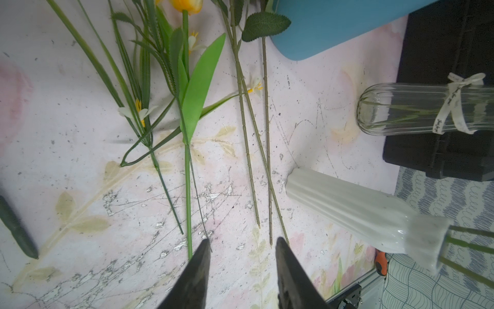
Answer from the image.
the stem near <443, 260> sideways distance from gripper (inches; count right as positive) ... 6.8
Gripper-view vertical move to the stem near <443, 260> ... down
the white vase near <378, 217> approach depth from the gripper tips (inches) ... 2.8
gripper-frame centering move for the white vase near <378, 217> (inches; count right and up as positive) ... 5.6, -2.1
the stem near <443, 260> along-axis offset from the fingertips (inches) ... 1.2
